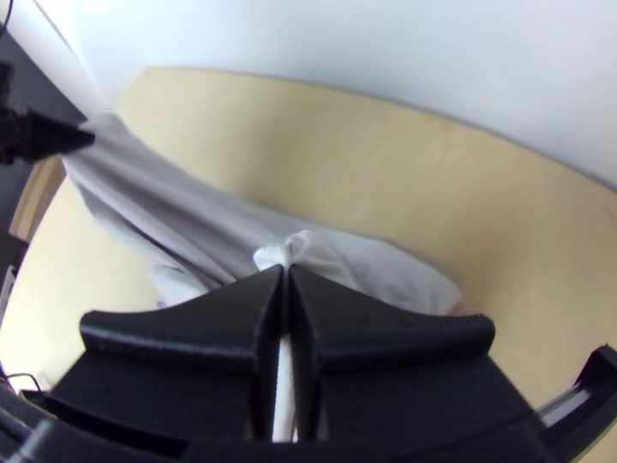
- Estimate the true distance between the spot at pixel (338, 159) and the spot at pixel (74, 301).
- It comes to 43.0 cm.
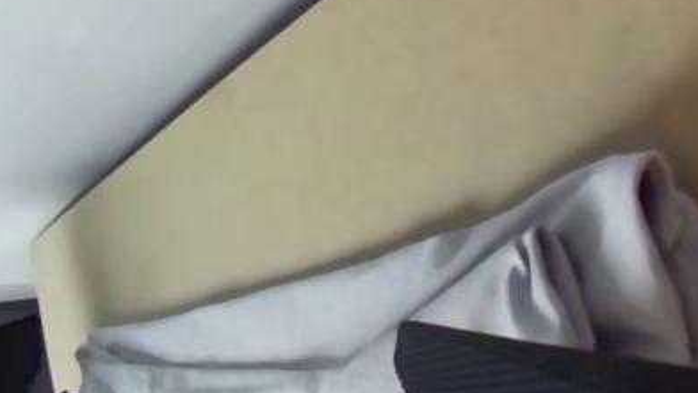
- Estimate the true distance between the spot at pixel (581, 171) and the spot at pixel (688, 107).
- It comes to 4.9 cm.
